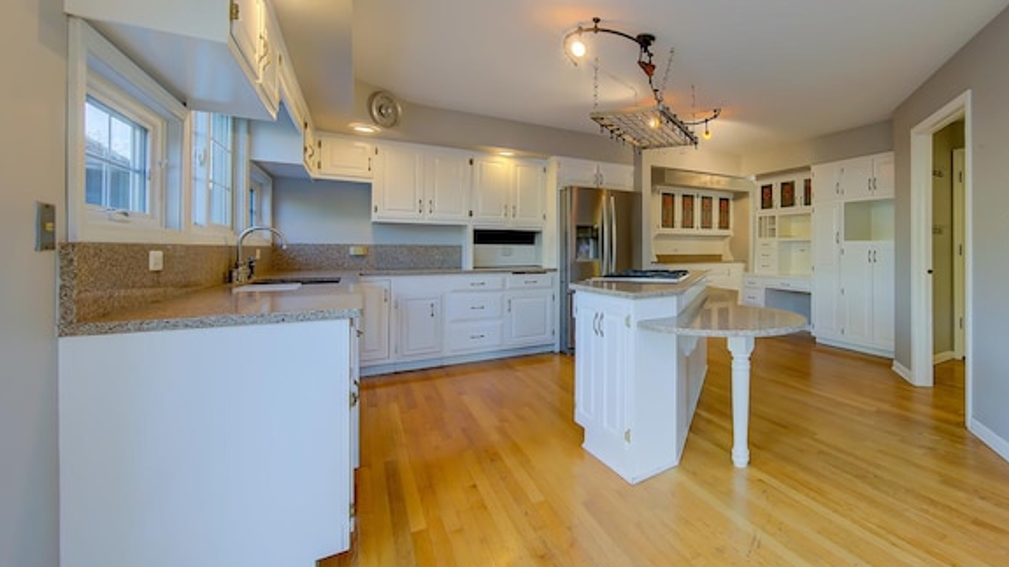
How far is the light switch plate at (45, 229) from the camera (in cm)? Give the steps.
Endpoints: (46, 202), (45, 251)
True size ≈ 11.8 cm
Size in pixels = √((46 − 45)² + (251 − 202)²) = 49 px
Focal length ≈ 420 px
Depth = focal length × true size / size in pixels = 420 × 11.8 / 49 = 101.1 cm
